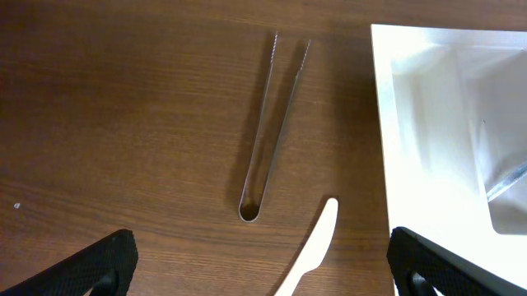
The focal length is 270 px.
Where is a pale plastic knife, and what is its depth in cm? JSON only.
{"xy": [311, 255], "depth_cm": 27.4}
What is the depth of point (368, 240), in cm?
28.1
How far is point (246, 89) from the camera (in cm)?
32.2
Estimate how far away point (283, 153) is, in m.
0.303
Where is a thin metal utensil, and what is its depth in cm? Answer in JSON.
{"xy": [245, 218], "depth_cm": 28.3}
